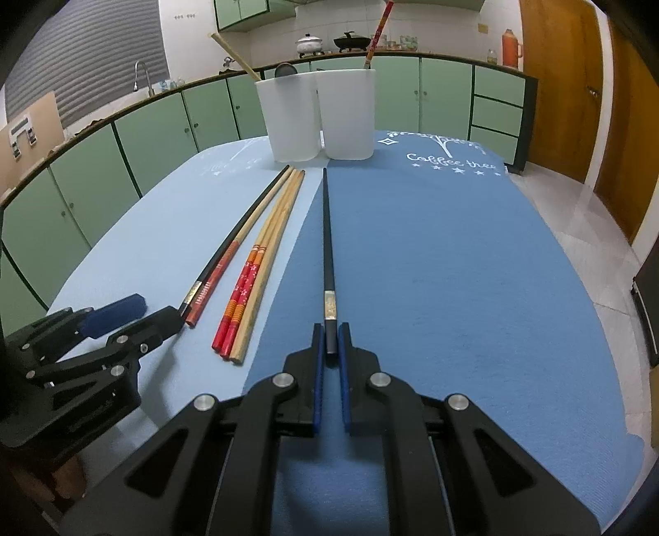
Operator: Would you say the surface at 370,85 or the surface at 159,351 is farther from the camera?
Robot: surface at 370,85
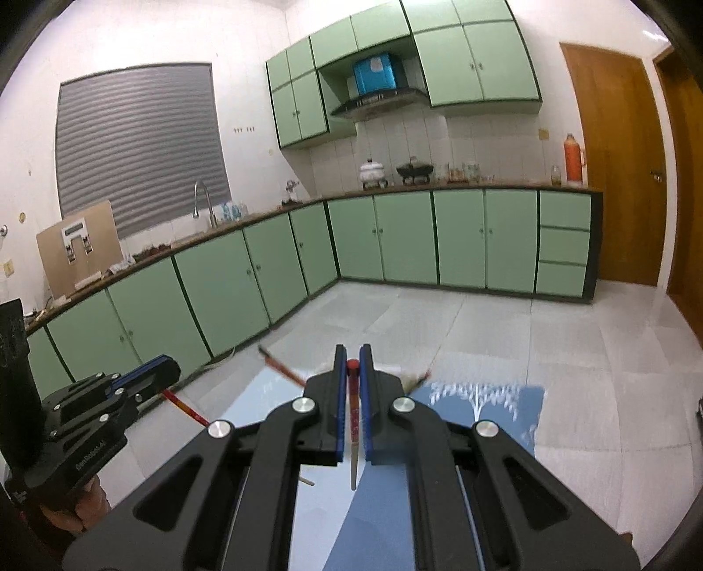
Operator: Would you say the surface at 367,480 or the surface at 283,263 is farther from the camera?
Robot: surface at 283,263
